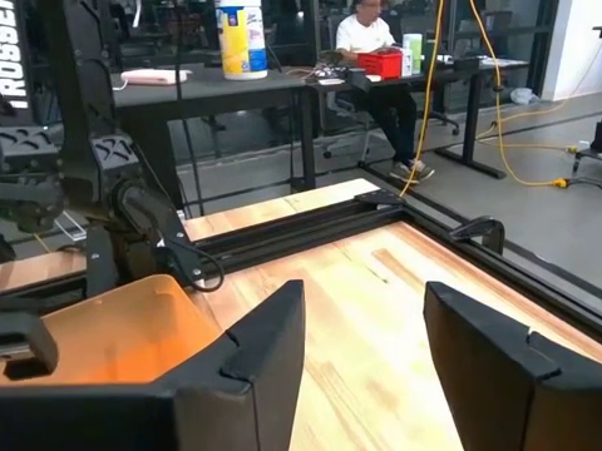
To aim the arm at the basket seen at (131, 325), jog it 21 centimetres left and 18 centimetres down.
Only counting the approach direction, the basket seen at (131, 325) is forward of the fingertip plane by 24 centimetres.
